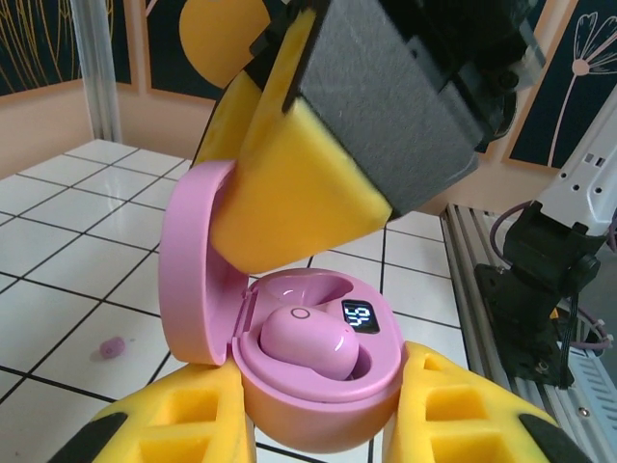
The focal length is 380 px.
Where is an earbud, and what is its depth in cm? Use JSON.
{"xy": [303, 337], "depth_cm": 7.6}
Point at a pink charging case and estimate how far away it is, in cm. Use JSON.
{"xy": [311, 412], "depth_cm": 6.9}
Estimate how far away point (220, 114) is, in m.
0.132
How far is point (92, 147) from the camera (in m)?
0.733
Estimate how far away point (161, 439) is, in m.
0.056
